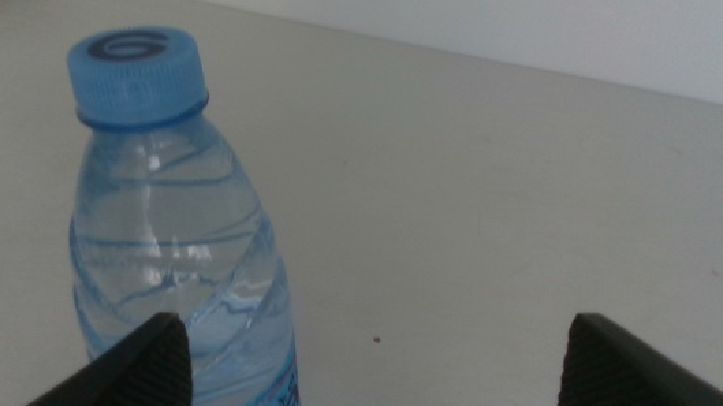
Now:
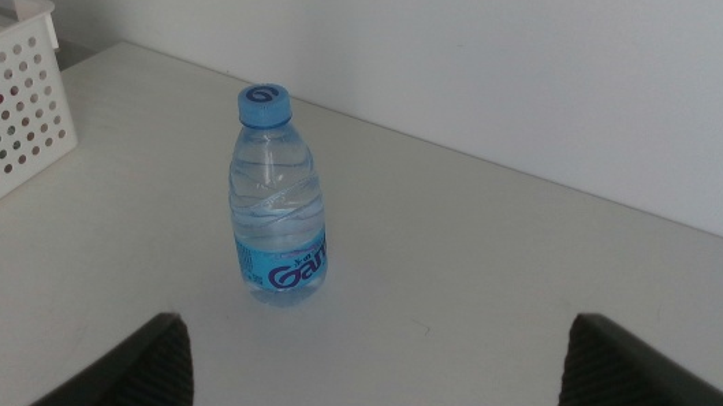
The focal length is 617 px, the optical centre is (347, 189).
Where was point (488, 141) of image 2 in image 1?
[405, 22]
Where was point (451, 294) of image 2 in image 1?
[367, 138]
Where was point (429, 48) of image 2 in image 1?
out of view
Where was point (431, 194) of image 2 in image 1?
[349, 71]
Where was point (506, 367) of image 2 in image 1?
[421, 186]
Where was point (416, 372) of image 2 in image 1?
[328, 193]
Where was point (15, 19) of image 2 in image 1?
out of view
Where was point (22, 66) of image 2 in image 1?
out of view
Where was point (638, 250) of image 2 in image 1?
[553, 103]
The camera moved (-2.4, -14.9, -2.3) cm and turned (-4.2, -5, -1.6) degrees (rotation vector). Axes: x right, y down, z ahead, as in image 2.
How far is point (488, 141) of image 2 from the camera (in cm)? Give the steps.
In image 1: (405, 22)
Lens distortion: small
With the camera's turn undone = (405, 22) rotated by (4.2, 5, 1.6) degrees = (467, -28)
Parallax in y = -28 - 141 = -169 px
Pixels from centre = -28 - 189 = -217 px
Depth = (focal length × move down - pixels from centre × move ahead) / parallax = (617 × (-14.9) - (-217) × (-2.3)) / (-169) = (-9193.3 - 499.1) / (-169) = -9692.4 / (-169) = 57.4 cm
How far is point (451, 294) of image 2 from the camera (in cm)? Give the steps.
In image 1: (367, 138)
Lens distortion: small
With the camera's turn undone = (367, 138) rotated by (4.2, 5, 1.6) degrees = (424, 93)
Parallax in y = 93 - 294 = -201 px
Pixels from centre = 93 - 189 = -96 px
Depth = (focal length × move down - pixels from centre × move ahead) / parallax = (617 × (-14.9) - (-96) × (-2.3)) / (-201) = (-9193.3 - 220.8) / (-201) = -9414.1 / (-201) = 46.8 cm
